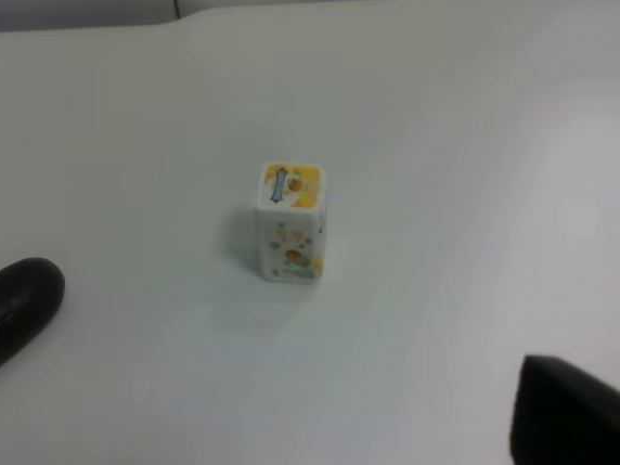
Operator: Is the carton's width bigger than 70 millimetres?
(1) No
(2) Yes
Robot: (1)
